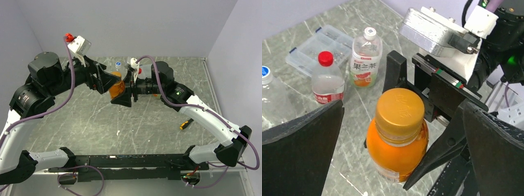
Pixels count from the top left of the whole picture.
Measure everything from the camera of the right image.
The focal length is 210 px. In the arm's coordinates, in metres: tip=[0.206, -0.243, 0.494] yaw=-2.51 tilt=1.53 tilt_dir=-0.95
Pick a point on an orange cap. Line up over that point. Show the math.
Orange cap: pixel (400, 109)
Going straight down, the gripper lands at: (397, 115)
Offset right in the image ~ 0.002 m
Offset up in the image ~ 0.005 m
Image right, in the arm's axes = (cos(yaw), sin(yaw)) = (cos(-2.51), sin(-2.51)) = (-0.807, -0.590)
Image up, in the arm's axes = (-sin(yaw), cos(yaw)) = (0.590, -0.807)
Move = offset right * image right + offset up * image up = 0.002 * (-0.807, -0.590) + 0.005 * (0.590, -0.807) = (0.001, -0.005) m
New position = tip + move = (0.206, -0.243) + (0.001, -0.005) = (0.207, -0.248) m
Distance to move = sqrt(0.001**2 + (-0.005)**2) = 0.005 m
Lined up to begin with (within 0.02 m)? 0.005 < 0.02, so yes
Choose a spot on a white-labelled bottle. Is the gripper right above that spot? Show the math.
White-labelled bottle: pixel (365, 59)
Going straight down, the gripper lands at: (397, 115)
Offset right in the image ~ -0.037 m
Offset up in the image ~ 0.303 m
Image right, in the arm's axes = (cos(yaw), sin(yaw)) = (cos(-2.51), sin(-2.51)) = (-0.807, -0.590)
Image up, in the arm's axes = (-sin(yaw), cos(yaw)) = (0.590, -0.807)
Move = offset right * image right + offset up * image up = -0.037 * (-0.807, -0.590) + 0.303 * (0.590, -0.807) = (0.209, -0.223) m
New position = tip + move = (0.206, -0.243) + (0.209, -0.223) = (0.415, -0.466) m
Distance to move = sqrt(0.209**2 + (-0.223)**2) = 0.306 m
Lined up (within 0.02 m)? 0.306 >= 0.02, so no
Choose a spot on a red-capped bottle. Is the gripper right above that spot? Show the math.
Red-capped bottle: pixel (327, 84)
Going straight down, the gripper lands at: (397, 115)
Offset right in the image ~ -0.116 m
Offset up in the image ~ 0.224 m
Image right, in the arm's axes = (cos(yaw), sin(yaw)) = (cos(-2.51), sin(-2.51)) = (-0.807, -0.590)
Image up, in the arm's axes = (-sin(yaw), cos(yaw)) = (0.590, -0.807)
Move = offset right * image right + offset up * image up = -0.116 * (-0.807, -0.590) + 0.224 * (0.590, -0.807) = (0.226, -0.112) m
New position = tip + move = (0.206, -0.243) + (0.226, -0.112) = (0.432, -0.355) m
Distance to move = sqrt(0.226**2 + (-0.112)**2) = 0.252 m
Lined up (within 0.02 m)? 0.252 >= 0.02, so no
